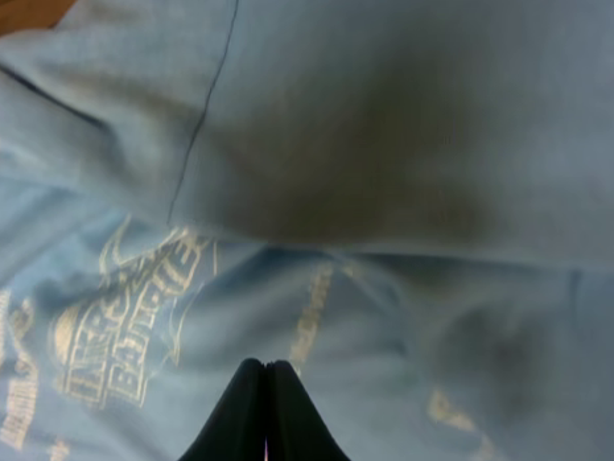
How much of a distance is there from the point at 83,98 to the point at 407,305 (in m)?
0.126

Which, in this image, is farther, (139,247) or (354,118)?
(139,247)

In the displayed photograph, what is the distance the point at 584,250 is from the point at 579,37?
0.196 ft

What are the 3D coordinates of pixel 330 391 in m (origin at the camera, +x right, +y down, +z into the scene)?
(0.009, 0.061, 0.163)

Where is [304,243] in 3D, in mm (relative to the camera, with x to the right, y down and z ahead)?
(-1, 4, 144)

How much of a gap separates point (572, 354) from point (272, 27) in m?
0.140

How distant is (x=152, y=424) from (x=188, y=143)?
0.128 metres

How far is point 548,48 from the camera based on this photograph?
0.381ft

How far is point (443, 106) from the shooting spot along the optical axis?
125mm

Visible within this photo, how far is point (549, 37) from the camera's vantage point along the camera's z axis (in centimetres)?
11.5

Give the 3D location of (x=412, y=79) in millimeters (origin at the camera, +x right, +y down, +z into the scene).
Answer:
(29, -42, 122)

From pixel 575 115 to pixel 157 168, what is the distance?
0.122 meters

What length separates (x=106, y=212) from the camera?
0.478 feet

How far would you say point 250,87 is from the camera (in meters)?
0.126

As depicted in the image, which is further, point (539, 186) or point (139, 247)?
point (139, 247)

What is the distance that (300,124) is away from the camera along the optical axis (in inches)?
5.11

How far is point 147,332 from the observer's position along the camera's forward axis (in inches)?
6.50

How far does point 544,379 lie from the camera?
0.151m

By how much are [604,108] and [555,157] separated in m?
0.016

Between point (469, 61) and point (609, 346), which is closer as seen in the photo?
point (469, 61)

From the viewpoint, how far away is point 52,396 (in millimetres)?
185
